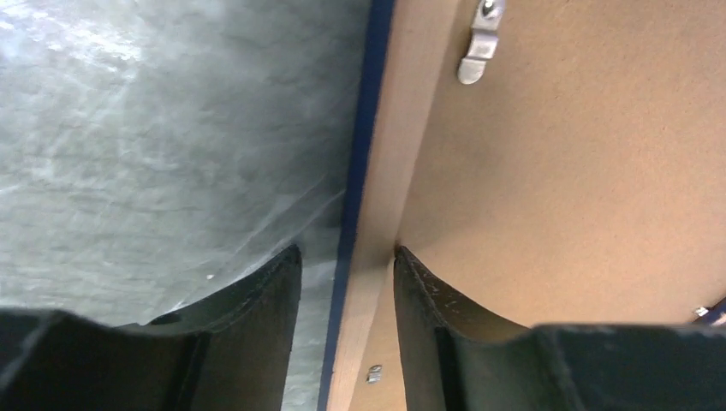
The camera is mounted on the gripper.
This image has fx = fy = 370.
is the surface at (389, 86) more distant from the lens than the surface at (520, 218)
No
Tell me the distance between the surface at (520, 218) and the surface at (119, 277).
Around 16.5 centimetres
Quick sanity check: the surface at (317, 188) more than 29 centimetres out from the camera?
No
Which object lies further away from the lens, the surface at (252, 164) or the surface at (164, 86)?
The surface at (252, 164)
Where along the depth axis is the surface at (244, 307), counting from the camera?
Around 8.2 centimetres
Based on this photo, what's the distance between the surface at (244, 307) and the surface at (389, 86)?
Around 6.9 centimetres
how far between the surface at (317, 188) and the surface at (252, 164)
Around 2.4 centimetres
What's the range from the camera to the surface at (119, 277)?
Around 13.7 centimetres
